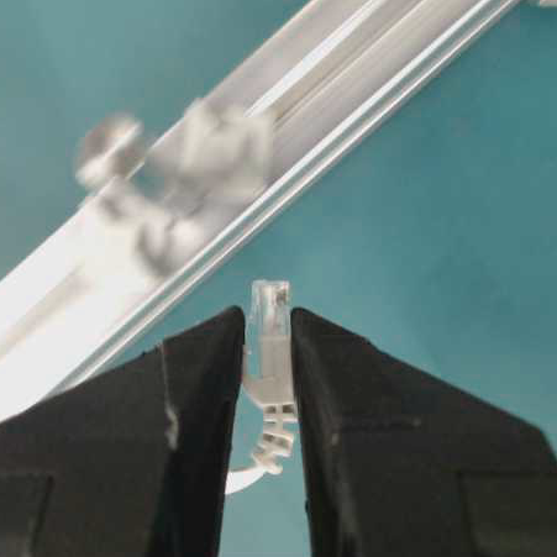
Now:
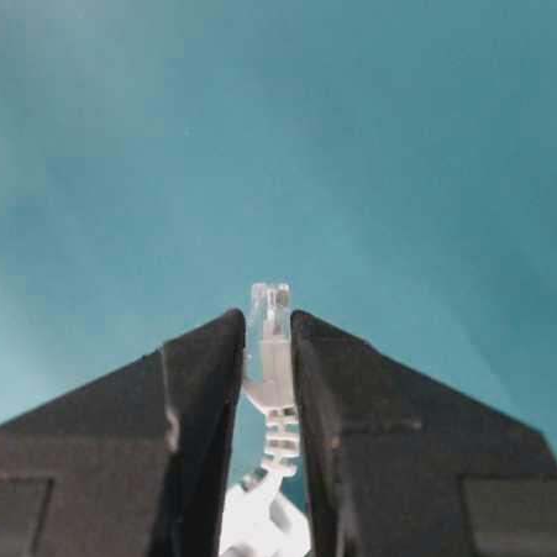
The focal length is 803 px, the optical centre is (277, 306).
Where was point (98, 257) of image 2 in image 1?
out of view
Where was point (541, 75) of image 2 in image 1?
out of view
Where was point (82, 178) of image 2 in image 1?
out of view
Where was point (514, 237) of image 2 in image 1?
out of view
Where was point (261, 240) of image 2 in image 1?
out of view
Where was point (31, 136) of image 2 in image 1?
out of view
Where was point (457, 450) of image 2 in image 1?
on the gripper
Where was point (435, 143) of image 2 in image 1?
out of view
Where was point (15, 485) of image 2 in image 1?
on the gripper
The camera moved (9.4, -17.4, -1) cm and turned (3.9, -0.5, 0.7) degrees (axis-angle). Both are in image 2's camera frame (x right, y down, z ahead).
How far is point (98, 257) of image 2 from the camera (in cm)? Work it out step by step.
Match in image 1: out of view, so can't triangulate
Depth by eye ≈ 24.9 cm
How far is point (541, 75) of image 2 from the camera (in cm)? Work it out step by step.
Match in image 1: out of view, so can't triangulate
Depth by eye ≈ 23.9 cm
